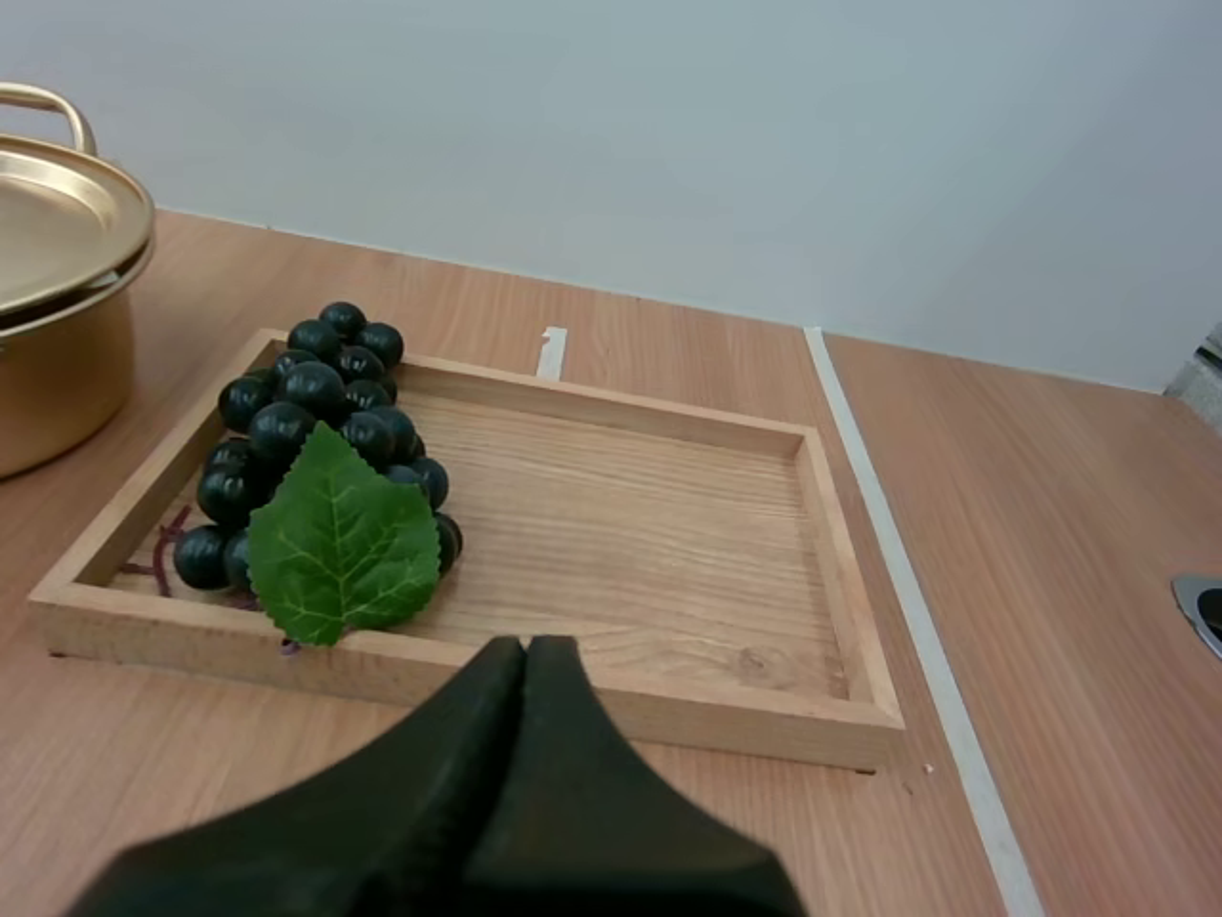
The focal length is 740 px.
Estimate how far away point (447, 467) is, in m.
0.307
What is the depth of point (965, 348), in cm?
49.8
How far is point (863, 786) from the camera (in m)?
0.240
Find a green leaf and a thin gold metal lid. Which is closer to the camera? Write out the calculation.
Green leaf: at (346, 549), depth ~ 21.4 cm
Thin gold metal lid: at (73, 211), depth ~ 28.5 cm
Comparison: 21.4 < 28.5
Answer: green leaf
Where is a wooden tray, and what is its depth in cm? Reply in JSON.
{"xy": [663, 533], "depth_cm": 30.1}
